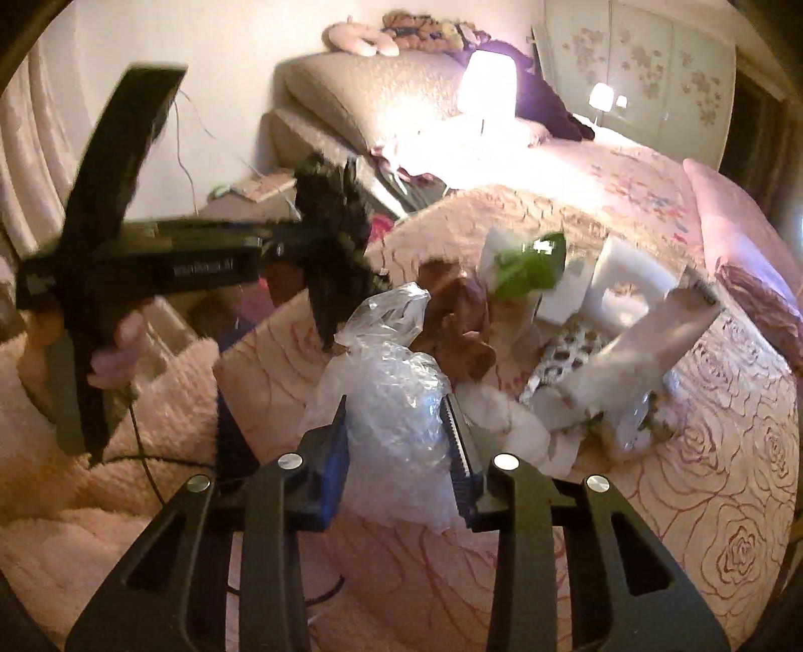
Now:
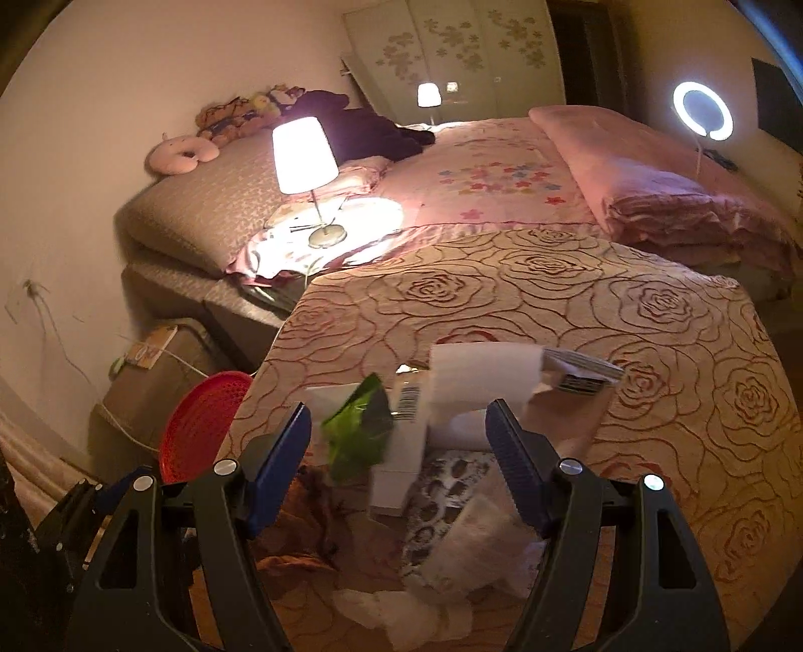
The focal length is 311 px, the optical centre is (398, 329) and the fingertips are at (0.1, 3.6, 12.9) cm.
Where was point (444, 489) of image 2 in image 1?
[577, 344]
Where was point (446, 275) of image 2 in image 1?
[600, 224]
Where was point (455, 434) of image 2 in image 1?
[600, 306]
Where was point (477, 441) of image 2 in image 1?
[608, 321]
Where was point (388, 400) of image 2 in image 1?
[565, 254]
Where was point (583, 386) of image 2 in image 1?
[706, 297]
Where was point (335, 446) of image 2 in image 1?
[513, 266]
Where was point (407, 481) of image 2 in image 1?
[562, 317]
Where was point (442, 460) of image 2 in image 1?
[580, 325]
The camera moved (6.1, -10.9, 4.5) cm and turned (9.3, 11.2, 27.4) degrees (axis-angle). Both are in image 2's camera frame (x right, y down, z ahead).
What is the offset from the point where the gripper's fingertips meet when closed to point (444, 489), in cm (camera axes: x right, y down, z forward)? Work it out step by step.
Same point in image 1: (577, 344)
Lens distortion: too large to triangulate
Estimated depth ≈ 17.6 cm
Right of the camera ≈ 2.9 cm
Down from the camera ≈ 10.1 cm
Offset = (right, down, depth) - fingertips = (2.9, 10.1, 17.6) - (0.1, 3.6, 12.9) = (2.8, 6.5, 4.7) cm
Between the fingers? no
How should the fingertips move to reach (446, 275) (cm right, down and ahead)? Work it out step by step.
Same point in image 1: (600, 224)
Lens distortion: too large to triangulate
Estimated depth ≈ 34.1 cm
Right of the camera ≈ 5.4 cm
Down from the camera ≈ -6.1 cm
Offset = (right, down, depth) - fingertips = (5.4, -6.1, 34.1) - (0.1, 3.6, 12.9) = (5.3, -9.7, 21.2) cm
Between the fingers? no
